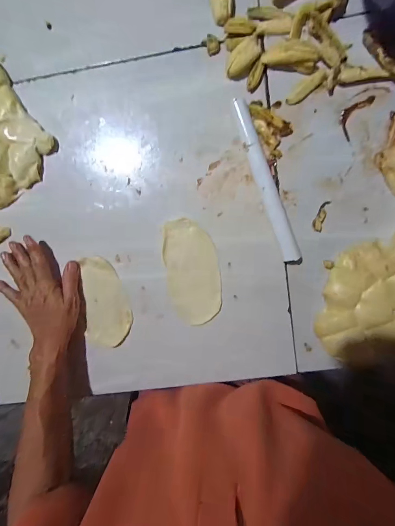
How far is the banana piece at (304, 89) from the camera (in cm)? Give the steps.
Endpoints: (286, 103), (325, 70)
Physical span ≈ 7.0 cm
Apparent span = √((325 − 286)² + (103 − 70)²) = 51 px
Focal length ≈ 270 px
Depth = focal length × physical span ÷ apparent span = 270 × 7.0 ÷ 51 = 37.1 cm
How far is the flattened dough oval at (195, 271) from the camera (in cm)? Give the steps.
Endpoints: (183, 218), (201, 325)
Physical span ≈ 16.7 cm
Apparent span = √((201 − 183)² + (325 − 218)²) = 109 px
Depth = focal length × physical span ÷ apparent span = 270 × 16.7 ÷ 109 = 41.4 cm
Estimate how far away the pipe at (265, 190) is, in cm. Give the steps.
Endpoints: (234, 98), (295, 265)
Physical span ≈ 25.0 cm
Apparent span = √((295 − 234)² + (265 − 98)²) = 178 px
Depth = focal length × physical span ÷ apparent span = 270 × 25.0 ÷ 178 = 37.9 cm
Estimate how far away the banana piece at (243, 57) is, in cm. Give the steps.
Endpoints: (256, 35), (228, 78)
Physical span ≈ 6.8 cm
Apparent span = √((256 − 228)² + (78 − 35)²) = 51 px
Depth = focal length × physical span ÷ apparent span = 270 × 6.8 ÷ 51 = 36.0 cm
